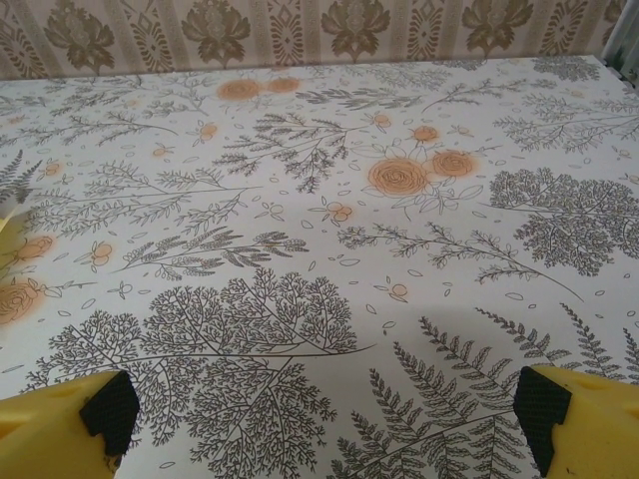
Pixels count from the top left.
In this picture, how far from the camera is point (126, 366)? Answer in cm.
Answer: 18.4
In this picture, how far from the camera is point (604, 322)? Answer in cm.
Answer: 18.9
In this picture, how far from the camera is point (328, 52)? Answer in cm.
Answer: 41.3
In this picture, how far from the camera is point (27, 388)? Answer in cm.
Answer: 17.9
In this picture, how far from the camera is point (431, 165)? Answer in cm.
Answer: 27.4
